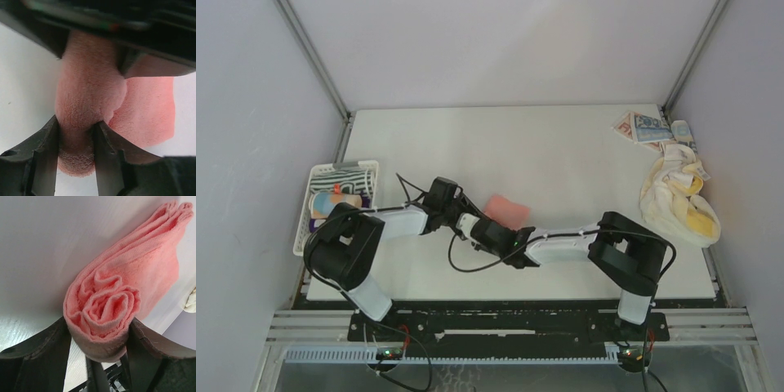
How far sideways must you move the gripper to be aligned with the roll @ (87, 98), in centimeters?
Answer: right: 0.8 centimetres
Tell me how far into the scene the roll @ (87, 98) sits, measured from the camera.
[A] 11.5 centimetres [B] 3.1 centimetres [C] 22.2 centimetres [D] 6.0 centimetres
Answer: [A] 11.5 centimetres
